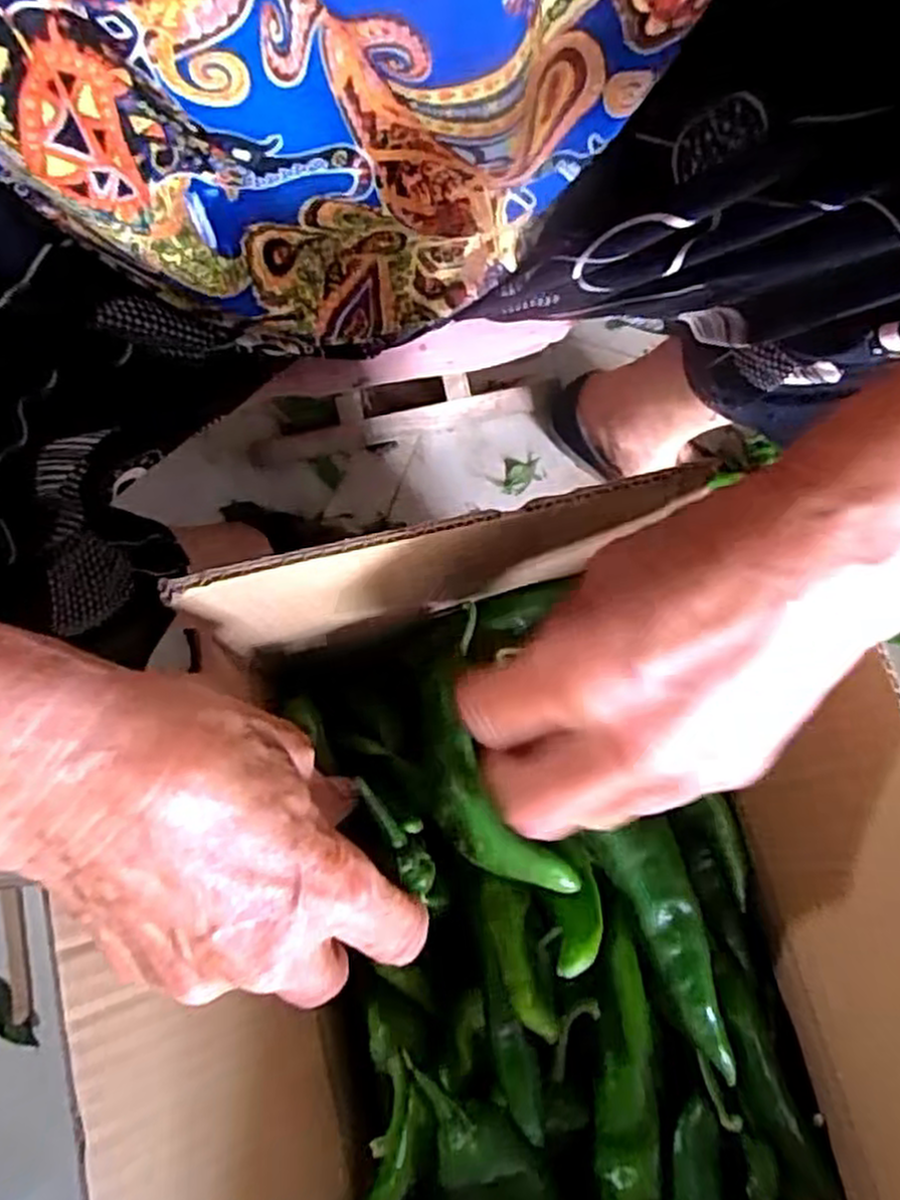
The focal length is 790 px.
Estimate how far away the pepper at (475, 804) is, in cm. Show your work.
Edges: (436, 661), (569, 896)
Actual span ≈ 9.8 cm
Apparent span = √((569 - 436)² + (896 - 661)²) = 270 px
Depth = focal length · actual span / apparent span = 790 · 9.8 / 270 = 28.7 cm
